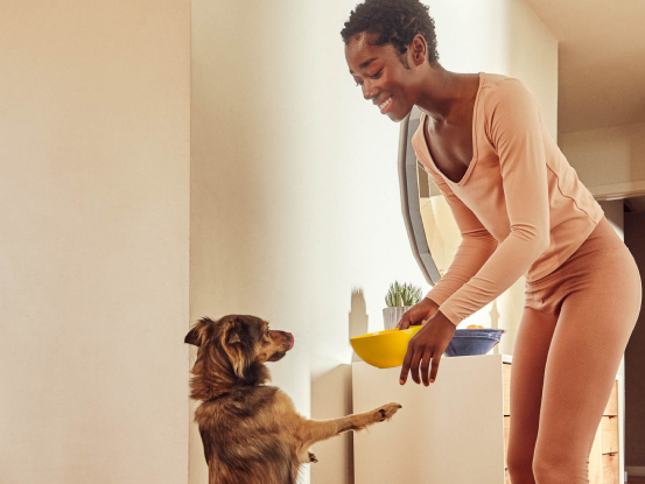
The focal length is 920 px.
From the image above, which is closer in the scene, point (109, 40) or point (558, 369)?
point (558, 369)

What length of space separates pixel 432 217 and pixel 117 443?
1.45 metres

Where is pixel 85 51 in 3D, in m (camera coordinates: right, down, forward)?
(-0.59, -0.47, 2.29)

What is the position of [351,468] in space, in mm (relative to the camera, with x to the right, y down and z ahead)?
(83, 647, 2631)

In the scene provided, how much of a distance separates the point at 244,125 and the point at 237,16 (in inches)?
10.6

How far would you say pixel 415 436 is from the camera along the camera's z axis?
254cm

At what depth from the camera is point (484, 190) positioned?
6.13 ft

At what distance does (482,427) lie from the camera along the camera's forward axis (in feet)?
8.16

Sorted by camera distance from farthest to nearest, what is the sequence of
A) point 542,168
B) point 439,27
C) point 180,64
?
point 439,27 → point 180,64 → point 542,168

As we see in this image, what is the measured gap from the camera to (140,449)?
2.09 meters

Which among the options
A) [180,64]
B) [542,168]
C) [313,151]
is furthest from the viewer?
[313,151]

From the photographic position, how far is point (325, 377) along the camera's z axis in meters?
2.54

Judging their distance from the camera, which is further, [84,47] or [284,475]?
[84,47]

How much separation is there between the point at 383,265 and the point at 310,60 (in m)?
0.70

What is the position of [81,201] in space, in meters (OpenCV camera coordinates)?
(-0.60, -0.10, 2.27)

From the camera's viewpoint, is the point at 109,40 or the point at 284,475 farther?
the point at 109,40

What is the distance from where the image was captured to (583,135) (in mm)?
6339

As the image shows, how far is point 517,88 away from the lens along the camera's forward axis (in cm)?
184

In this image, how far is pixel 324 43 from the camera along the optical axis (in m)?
2.66

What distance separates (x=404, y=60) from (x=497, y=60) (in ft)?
6.60

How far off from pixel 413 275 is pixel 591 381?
1355 millimetres

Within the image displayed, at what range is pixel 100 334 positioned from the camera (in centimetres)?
219

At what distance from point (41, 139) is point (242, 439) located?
3.41 ft
